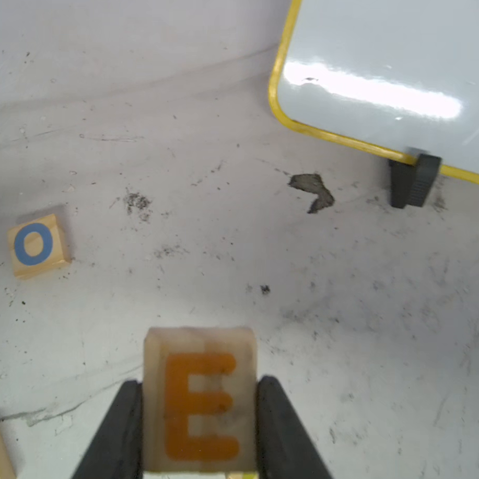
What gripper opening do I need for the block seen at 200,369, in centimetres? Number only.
2.8
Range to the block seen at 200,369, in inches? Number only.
3.5
